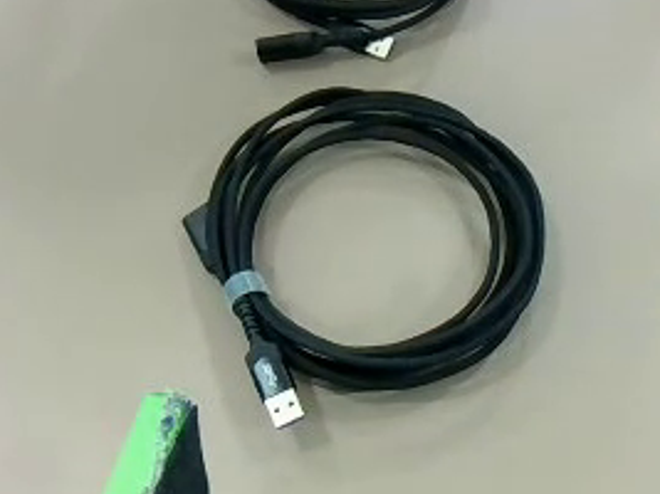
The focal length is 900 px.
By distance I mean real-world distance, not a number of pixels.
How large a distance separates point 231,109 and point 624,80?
0.676 ft

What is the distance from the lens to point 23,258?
409 millimetres

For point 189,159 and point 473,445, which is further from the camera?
point 189,159

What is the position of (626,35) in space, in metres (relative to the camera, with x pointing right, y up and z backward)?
(0.162, 0.118, -0.465)

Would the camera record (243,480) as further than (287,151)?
No

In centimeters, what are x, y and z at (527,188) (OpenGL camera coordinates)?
(8.8, 2.6, -39.0)

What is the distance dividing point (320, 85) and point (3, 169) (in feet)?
0.556

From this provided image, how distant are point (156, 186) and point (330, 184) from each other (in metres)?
0.084

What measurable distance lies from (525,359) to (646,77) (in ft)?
0.598

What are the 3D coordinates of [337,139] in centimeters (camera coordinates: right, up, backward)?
(0.3, 5.1, -42.6)

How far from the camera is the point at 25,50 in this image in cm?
48.4

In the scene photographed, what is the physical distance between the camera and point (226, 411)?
36.3cm

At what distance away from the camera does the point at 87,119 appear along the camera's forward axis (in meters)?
0.453

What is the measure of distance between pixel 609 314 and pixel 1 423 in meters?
0.270

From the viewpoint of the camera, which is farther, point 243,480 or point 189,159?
point 189,159

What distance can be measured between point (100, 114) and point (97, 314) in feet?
0.387

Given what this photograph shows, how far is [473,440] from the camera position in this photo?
0.351 metres

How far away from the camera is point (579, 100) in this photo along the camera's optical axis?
442 millimetres

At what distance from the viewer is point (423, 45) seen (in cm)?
46.8

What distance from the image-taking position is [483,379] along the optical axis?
1.196ft

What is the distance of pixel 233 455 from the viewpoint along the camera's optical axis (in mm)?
353
